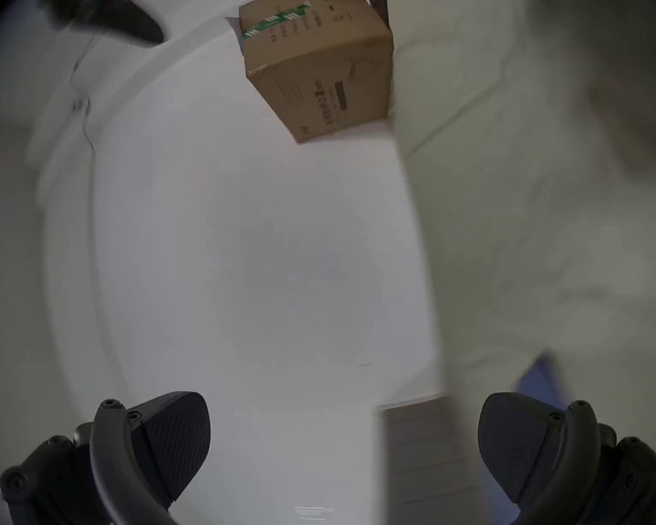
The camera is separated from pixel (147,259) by 58 inches.
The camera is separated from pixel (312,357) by 49 inches.
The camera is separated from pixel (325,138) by 47 inches.
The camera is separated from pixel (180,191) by 54 inches.
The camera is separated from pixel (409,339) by 45 inches.
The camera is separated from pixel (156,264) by 57 inches.
